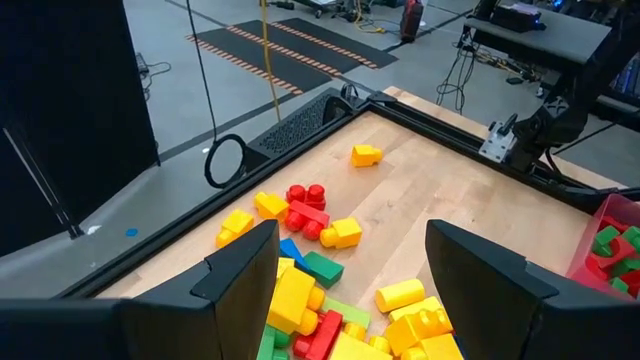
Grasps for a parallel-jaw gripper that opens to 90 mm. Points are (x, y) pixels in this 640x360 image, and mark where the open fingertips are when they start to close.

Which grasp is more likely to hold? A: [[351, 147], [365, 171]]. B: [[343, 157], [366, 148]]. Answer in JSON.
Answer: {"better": "A", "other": "slips"}

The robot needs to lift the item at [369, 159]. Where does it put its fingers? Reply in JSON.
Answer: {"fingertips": [[345, 160], [384, 156]]}

